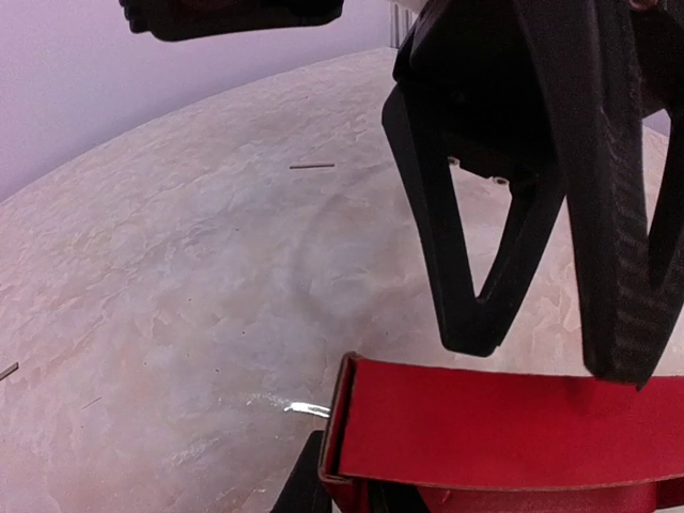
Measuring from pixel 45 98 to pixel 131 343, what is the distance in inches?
14.95

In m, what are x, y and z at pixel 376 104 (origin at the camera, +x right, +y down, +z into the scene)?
(0.036, -0.165, 0.385)

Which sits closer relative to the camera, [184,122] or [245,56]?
[184,122]

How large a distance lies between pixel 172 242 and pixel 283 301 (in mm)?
100

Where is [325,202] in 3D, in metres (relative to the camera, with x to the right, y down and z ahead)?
(-0.012, -0.037, 0.253)

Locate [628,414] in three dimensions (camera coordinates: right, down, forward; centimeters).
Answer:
(6.3, 3.5, 6.1)

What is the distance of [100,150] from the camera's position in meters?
0.382

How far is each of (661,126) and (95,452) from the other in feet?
2.062

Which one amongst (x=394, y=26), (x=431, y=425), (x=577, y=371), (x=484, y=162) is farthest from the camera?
(x=394, y=26)

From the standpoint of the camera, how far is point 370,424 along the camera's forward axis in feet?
0.219

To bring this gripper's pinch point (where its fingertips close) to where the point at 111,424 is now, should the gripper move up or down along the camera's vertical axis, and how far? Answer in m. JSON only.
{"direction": "down", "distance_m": 0.026}

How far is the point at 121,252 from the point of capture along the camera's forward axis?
23.1cm

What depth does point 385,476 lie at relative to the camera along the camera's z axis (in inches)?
2.37

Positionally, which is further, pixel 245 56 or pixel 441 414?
pixel 245 56

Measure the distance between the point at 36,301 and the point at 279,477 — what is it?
0.685 feet

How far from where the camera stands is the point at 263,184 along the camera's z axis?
10.89 inches

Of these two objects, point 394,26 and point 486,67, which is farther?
point 394,26

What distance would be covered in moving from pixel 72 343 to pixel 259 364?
0.388 feet

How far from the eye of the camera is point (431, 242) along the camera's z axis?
9.1 cm

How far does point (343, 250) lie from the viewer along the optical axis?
0.216 meters

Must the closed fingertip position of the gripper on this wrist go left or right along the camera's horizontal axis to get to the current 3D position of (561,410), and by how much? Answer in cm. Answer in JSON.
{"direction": "right", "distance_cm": 4.4}

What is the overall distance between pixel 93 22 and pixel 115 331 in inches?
15.67

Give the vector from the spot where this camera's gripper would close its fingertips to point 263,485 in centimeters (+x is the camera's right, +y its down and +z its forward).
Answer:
(-3.1, 3.5, 2.8)

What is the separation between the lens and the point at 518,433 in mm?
63

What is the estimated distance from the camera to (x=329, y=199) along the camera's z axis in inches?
10.04

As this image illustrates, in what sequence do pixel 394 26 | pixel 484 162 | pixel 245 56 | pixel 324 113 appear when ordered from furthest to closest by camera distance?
pixel 394 26
pixel 245 56
pixel 324 113
pixel 484 162

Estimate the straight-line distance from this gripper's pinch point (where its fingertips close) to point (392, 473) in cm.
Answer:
3.6
